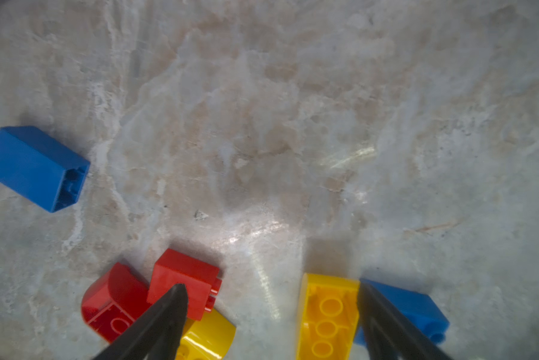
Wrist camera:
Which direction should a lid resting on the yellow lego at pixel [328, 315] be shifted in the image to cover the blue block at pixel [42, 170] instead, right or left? Left
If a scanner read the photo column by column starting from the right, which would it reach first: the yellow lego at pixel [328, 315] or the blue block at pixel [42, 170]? The yellow lego
